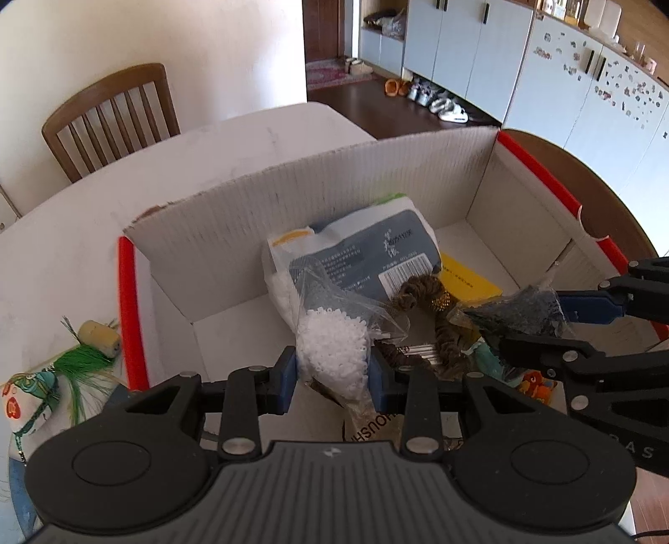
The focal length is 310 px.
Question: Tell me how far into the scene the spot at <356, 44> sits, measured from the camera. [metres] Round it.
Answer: 2.27 m

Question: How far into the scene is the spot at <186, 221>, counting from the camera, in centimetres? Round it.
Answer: 16 cm

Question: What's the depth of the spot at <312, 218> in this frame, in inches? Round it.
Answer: 8 in

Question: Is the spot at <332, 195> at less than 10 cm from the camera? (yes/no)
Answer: No

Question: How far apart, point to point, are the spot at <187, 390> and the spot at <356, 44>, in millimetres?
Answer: 3099 mm

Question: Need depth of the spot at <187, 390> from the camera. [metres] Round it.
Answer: 0.08 m

